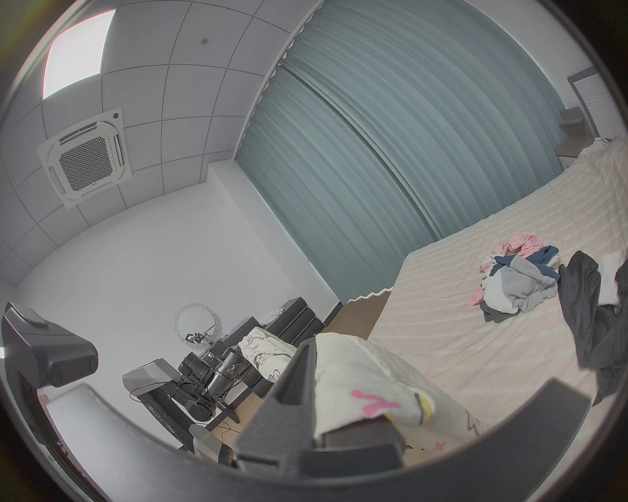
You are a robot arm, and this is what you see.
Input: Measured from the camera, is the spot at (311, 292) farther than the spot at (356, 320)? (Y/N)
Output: Y.
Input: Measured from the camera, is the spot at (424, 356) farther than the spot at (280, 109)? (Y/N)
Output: N.
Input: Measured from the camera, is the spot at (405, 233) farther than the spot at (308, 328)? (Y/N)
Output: N.
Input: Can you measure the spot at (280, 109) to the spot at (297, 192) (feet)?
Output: 3.4 ft.
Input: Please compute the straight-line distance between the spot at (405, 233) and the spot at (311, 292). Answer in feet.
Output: 4.6 ft.
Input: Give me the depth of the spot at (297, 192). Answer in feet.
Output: 6.7 ft.
